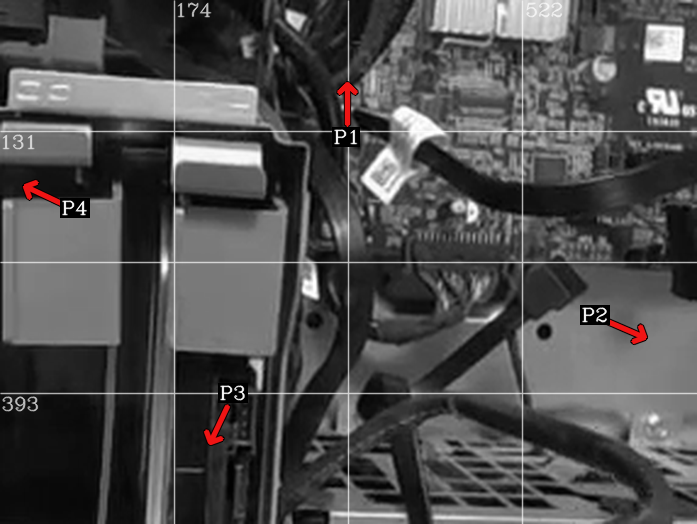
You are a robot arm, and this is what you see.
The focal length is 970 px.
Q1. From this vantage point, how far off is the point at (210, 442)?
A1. 0.180 m

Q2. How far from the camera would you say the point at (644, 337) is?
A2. 0.360 m

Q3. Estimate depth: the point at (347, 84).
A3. 0.257 m

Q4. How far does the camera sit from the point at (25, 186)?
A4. 0.166 m

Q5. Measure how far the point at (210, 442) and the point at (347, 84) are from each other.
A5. 0.114 m

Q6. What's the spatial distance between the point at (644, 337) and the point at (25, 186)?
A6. 0.255 m

